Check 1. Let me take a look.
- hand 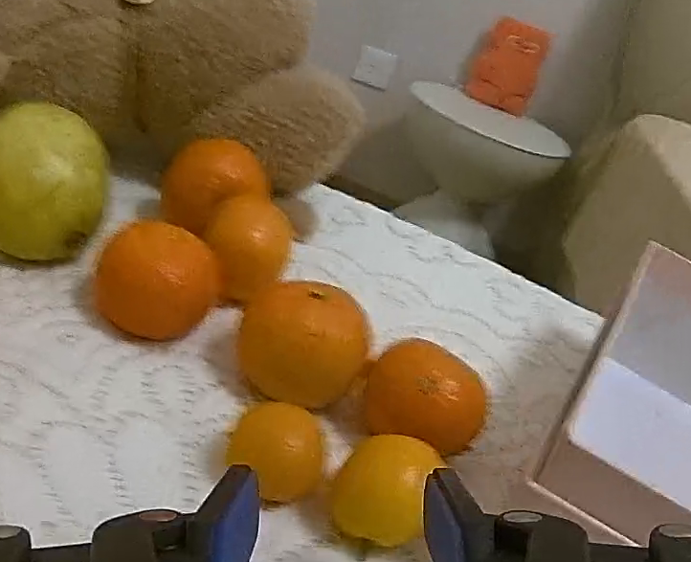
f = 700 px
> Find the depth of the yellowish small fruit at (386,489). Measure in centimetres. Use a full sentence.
The scene depth at the yellowish small fruit at (386,489) is 19.8 centimeters.
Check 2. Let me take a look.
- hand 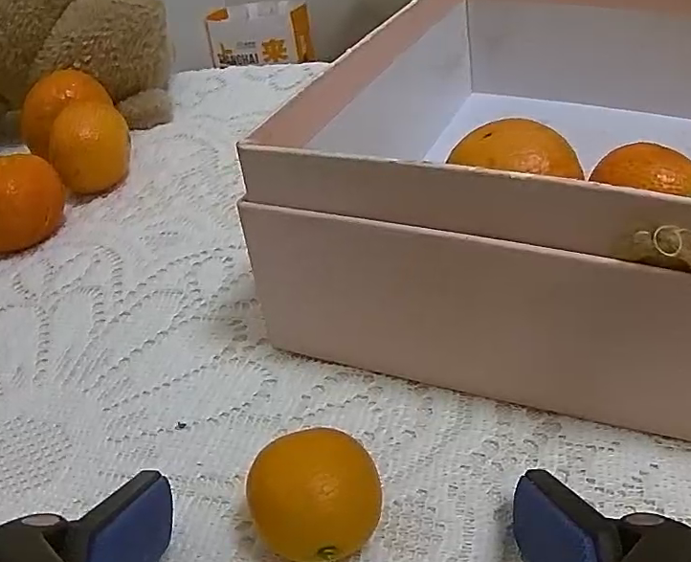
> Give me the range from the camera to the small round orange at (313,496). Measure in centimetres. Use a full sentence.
In this image, the depth of the small round orange at (313,496) is roughly 14.6 centimeters.
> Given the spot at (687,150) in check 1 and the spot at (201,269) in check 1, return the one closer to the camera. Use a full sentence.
Of the spot at (687,150) in check 1 and the spot at (201,269) in check 1, the shallower in depth is the spot at (201,269) in check 1.
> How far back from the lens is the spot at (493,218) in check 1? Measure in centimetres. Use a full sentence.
The range from the camera to the spot at (493,218) in check 1 is 168.9 centimeters.
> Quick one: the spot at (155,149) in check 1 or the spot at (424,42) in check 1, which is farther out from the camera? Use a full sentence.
Seen from the camera, of the spot at (424,42) in check 1 and the spot at (155,149) in check 1 the further one is the spot at (424,42) in check 1.
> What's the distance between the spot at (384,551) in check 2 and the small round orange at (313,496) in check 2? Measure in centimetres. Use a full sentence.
The distance separating the spot at (384,551) in check 2 and the small round orange at (313,496) in check 2 is roughly 2.8 centimeters.
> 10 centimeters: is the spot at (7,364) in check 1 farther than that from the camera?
Yep
